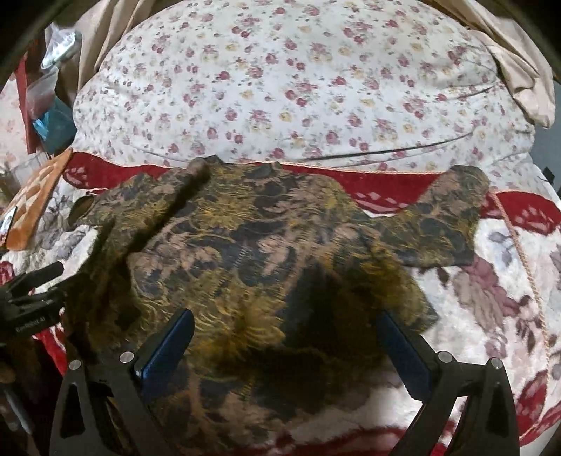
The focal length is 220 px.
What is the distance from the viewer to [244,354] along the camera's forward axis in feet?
0.527

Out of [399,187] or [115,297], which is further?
[399,187]

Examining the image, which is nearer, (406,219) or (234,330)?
(234,330)

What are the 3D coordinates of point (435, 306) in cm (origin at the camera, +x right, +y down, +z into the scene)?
(17.1, 6.4, 19.0)

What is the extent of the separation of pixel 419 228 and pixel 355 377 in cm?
22.6

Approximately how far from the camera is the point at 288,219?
283mm

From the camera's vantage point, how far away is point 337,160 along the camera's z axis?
1.334 feet

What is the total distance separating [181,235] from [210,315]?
0.452 ft

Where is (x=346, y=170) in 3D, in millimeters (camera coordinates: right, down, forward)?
(134, -161, 411)

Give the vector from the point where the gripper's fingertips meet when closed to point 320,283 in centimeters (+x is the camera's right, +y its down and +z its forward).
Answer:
(3.3, -0.6, 5.6)

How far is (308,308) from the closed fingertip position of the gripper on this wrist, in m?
0.054

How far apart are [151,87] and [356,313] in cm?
69.9

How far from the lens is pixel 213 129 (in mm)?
412

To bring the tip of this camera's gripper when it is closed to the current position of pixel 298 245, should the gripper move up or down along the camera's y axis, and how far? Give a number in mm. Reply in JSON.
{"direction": "up", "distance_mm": 40}

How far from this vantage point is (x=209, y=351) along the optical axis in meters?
0.166

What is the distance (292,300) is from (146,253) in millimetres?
183

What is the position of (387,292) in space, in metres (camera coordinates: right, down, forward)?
(0.091, 0.037, 0.167)

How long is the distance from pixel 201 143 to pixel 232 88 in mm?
146

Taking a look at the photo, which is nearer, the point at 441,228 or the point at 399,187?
the point at 441,228

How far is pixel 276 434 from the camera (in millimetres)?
131

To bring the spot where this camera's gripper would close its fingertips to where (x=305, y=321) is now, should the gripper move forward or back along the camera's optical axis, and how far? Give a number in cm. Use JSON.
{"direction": "forward", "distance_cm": 4.2}

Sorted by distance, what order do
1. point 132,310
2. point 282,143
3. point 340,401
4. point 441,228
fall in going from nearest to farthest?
1. point 340,401
2. point 132,310
3. point 441,228
4. point 282,143

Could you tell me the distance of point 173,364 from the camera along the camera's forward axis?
80 millimetres

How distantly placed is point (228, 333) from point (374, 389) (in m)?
0.142

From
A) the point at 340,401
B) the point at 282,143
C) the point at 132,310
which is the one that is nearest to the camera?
the point at 340,401

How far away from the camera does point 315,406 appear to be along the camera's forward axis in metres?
0.145

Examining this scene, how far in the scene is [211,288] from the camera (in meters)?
0.199
